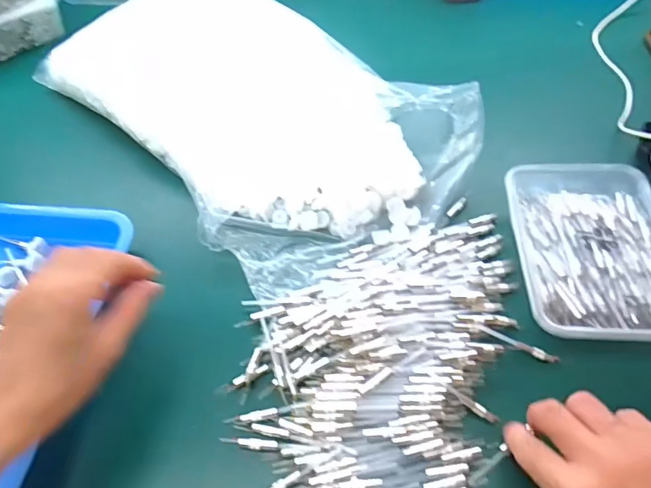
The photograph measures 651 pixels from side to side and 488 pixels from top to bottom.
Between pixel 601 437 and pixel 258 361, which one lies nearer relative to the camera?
pixel 601 437

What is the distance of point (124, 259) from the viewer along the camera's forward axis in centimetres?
33.4

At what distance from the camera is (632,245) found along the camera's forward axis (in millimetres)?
413

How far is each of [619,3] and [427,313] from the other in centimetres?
56.6

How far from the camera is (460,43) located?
0.791m

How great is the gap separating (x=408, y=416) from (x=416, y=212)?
7.67 inches

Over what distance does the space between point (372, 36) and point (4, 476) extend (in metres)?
0.768

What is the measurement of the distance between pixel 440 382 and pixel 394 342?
0.044 m

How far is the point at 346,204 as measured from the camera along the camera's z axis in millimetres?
475

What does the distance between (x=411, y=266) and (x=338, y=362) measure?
0.365ft

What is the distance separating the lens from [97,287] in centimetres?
31.1

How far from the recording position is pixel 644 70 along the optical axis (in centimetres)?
60.1

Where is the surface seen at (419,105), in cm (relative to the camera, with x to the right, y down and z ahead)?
(9.2, -13.5, 47.8)

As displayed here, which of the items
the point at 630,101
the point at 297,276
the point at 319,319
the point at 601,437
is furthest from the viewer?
the point at 630,101

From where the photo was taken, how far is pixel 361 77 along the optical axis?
0.545 meters

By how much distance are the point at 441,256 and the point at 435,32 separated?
51.5 cm

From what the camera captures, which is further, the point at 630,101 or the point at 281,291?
the point at 630,101

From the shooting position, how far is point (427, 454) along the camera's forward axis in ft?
1.123

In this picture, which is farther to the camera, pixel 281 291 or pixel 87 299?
pixel 281 291

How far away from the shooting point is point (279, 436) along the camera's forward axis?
1.160 feet

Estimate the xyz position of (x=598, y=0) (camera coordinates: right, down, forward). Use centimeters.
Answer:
(37.5, -33.4, 67.7)

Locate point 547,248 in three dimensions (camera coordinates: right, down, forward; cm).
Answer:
(18.5, 0.4, 41.6)

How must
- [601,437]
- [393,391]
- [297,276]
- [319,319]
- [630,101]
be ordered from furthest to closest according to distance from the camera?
[630,101] → [297,276] → [319,319] → [393,391] → [601,437]
